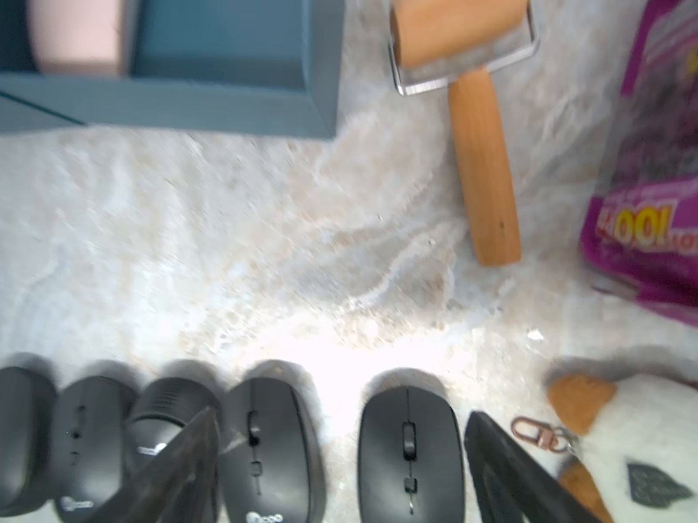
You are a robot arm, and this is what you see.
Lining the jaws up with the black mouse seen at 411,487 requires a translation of 33mm right and 84mm down.
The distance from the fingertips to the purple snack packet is 140mm.
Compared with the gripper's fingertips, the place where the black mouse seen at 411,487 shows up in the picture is lower.
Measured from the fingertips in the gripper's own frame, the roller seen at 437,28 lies 42mm right, 119mm up and 113mm forward.
